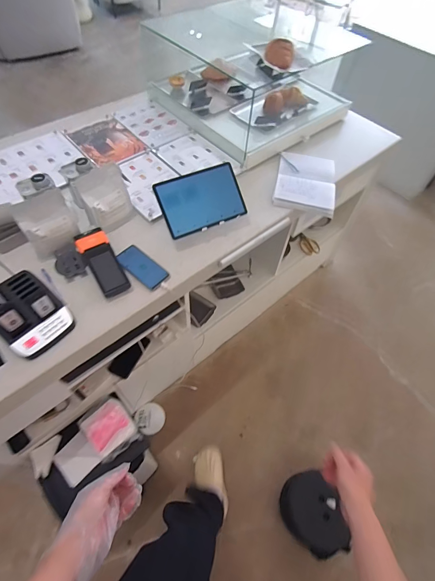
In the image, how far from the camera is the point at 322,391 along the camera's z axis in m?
1.56

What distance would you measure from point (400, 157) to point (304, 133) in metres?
1.40

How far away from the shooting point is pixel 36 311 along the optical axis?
28.73 inches

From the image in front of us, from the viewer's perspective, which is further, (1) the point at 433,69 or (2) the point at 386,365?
(1) the point at 433,69

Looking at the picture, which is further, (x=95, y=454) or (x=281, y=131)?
(x=281, y=131)

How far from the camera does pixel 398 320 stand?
1789mm

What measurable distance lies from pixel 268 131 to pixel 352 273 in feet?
3.60

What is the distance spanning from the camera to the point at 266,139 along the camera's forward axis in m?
1.17

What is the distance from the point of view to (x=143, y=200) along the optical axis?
1.02 m

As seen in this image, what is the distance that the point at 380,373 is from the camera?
1.58 metres

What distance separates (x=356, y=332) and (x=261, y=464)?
33.46 inches

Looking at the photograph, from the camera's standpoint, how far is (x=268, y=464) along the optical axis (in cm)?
137.6

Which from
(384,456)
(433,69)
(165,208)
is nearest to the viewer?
(165,208)

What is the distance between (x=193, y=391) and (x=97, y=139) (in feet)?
3.78

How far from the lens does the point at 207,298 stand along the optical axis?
139.9cm

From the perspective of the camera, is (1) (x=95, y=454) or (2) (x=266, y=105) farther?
(2) (x=266, y=105)

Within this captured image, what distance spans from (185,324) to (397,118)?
199.1 centimetres

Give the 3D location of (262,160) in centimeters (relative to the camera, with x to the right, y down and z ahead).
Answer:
(16.7, -48.2, 116.2)

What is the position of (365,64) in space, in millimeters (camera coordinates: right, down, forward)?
(879, -1339, 1861)

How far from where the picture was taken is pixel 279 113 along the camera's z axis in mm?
1251

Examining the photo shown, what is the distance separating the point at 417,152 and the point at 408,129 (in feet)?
0.59

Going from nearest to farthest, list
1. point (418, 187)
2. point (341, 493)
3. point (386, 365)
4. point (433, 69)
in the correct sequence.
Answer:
point (341, 493), point (386, 365), point (433, 69), point (418, 187)

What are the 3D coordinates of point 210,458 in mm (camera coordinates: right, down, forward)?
(-30, 685, 1275)
